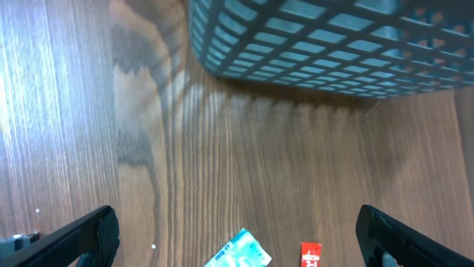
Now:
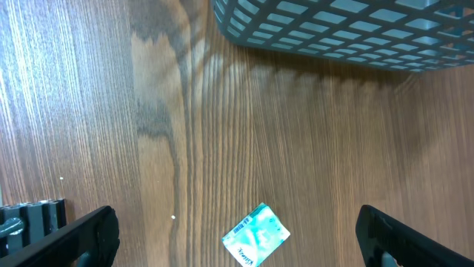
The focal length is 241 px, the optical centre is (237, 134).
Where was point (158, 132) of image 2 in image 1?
[139, 161]
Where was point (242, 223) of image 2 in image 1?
[223, 250]
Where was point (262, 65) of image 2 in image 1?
[240, 94]
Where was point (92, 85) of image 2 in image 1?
[73, 116]
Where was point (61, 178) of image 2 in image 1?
[37, 210]
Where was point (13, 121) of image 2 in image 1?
out of view
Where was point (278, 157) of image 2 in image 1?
[257, 182]
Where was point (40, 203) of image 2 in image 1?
[13, 238]
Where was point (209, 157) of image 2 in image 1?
[190, 184]
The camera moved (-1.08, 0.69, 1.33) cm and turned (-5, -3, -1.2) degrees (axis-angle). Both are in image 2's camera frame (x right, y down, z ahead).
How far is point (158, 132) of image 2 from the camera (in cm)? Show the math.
In image 1: (139, 161)
Lens distortion: small
Corrected for the turn = (139, 161) rotated by (5, 3, 1.2) degrees = (154, 138)
Parallax in y = 138 − 132 = 6 px, too small to triangulate
Depth ≈ 30.3 cm
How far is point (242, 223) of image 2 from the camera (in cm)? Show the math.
In image 1: (223, 250)
Lens distortion: small
Corrected for the turn = (223, 250) rotated by (5, 3, 1.2) degrees = (234, 225)
Parallax in x = 234 − 242 = -8 px, too small to triangulate
Depth ≈ 31.4 cm
